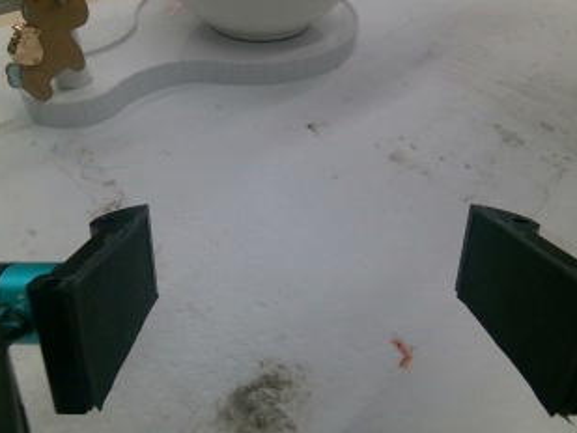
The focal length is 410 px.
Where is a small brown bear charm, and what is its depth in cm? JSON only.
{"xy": [43, 49], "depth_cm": 20.2}
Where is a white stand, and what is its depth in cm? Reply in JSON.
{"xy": [176, 53], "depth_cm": 26.3}
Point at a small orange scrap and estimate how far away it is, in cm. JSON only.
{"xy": [400, 346], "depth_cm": 14.9}
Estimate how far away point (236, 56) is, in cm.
26.4
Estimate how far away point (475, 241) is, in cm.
9.9
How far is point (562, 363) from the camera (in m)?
0.071
